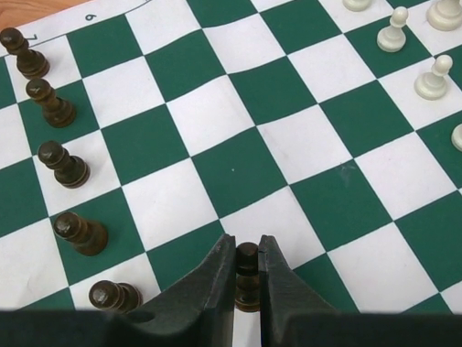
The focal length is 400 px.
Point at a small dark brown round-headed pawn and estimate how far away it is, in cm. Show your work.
Position in the image: (72, 170)
Edges: (40, 145), (83, 182)
Size in the image = √((83 − 40)² + (182 − 145)²) = 57 px
True size ≈ 2.7 cm
Depth = focal length × true size ÷ size in the image = 400 × 2.7 ÷ 57 = 18.9 cm
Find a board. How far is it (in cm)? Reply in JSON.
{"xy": [255, 129], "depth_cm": 20.7}
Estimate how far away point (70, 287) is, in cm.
17.8
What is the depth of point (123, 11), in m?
0.242
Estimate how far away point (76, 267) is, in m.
0.181
